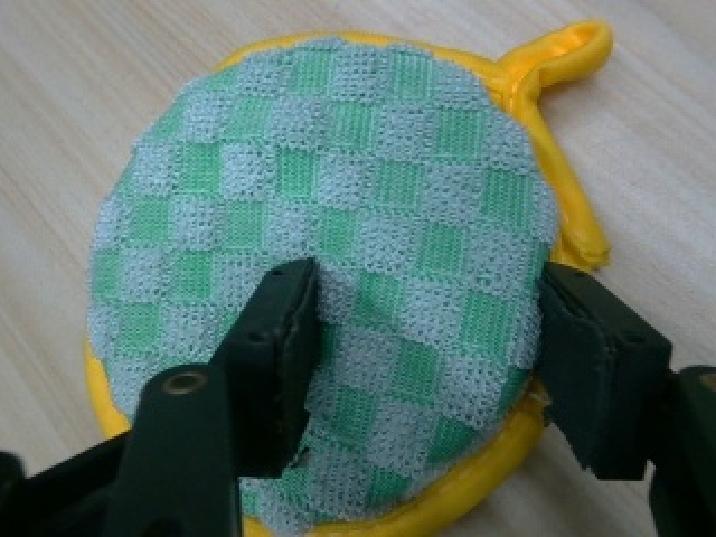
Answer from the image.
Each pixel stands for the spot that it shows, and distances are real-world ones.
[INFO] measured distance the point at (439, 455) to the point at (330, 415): 0.023 meters.
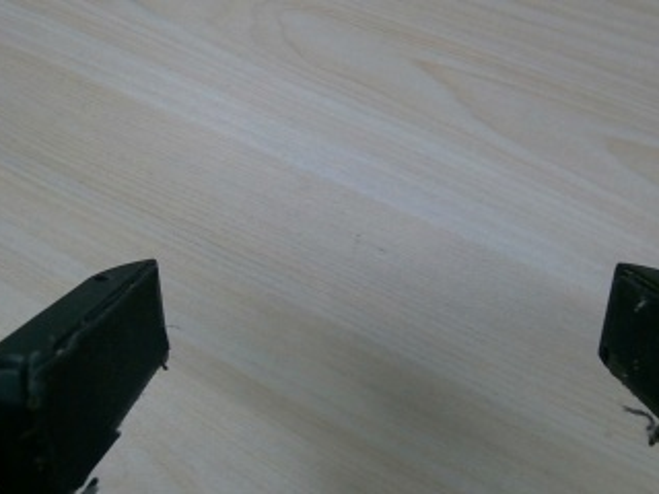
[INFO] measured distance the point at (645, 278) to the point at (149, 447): 0.153 meters.
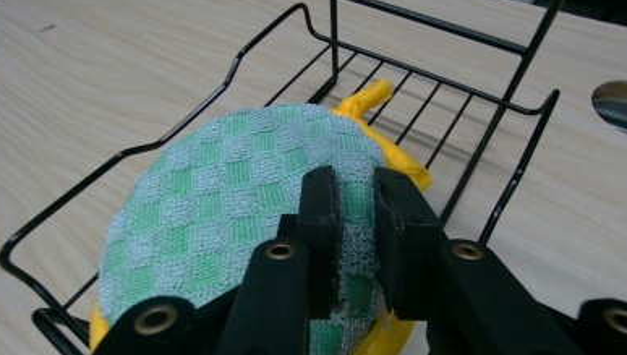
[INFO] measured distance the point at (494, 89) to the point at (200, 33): 0.234 meters.
